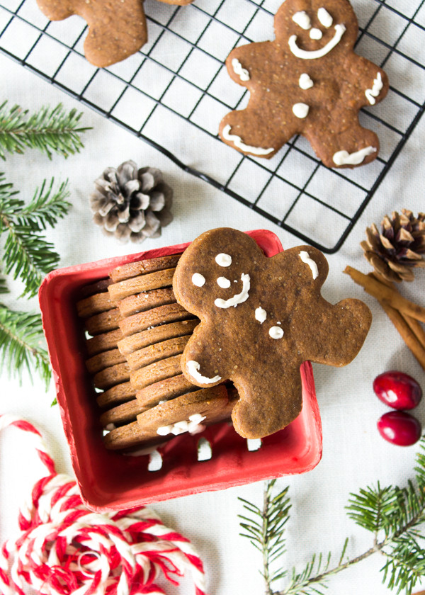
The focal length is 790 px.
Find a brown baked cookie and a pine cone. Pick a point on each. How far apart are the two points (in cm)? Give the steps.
Brown baked cookie: pixel (261, 324), depth: about 29.4 cm
Pine cone: pixel (132, 202), depth: about 35.9 cm
Offset across the image: about 7.6 cm
Depth offset = 35.9 - 29.4 = 6.5 cm
Straight-line distance = sqrt(offset across the image^2 + depth offset^2) = sqrt(7.6^2 + 6.5^2) = 10.0 cm
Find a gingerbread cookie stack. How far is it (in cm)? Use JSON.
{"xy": [144, 358], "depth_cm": 29.8}
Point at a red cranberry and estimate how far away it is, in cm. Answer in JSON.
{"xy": [399, 428], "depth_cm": 36.3}
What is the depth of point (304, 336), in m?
0.297
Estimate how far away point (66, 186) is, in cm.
37.7
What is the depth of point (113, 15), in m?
0.351
